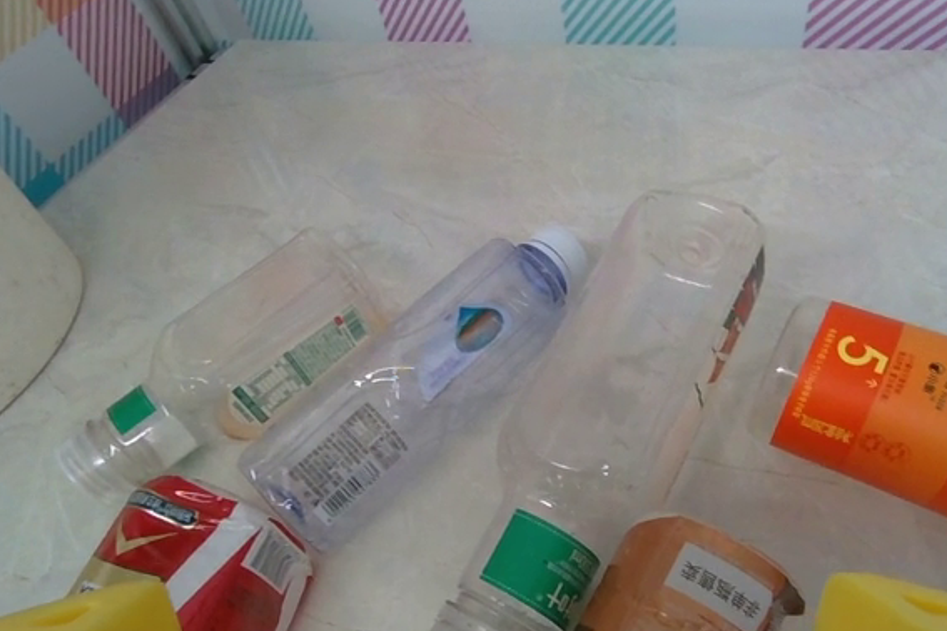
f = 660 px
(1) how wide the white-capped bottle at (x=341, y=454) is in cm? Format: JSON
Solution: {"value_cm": 5.4}
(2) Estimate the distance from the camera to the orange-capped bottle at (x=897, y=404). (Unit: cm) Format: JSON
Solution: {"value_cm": 20.6}
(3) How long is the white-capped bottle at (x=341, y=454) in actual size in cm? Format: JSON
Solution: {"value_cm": 17.8}
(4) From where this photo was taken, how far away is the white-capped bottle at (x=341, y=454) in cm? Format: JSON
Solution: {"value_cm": 25.0}
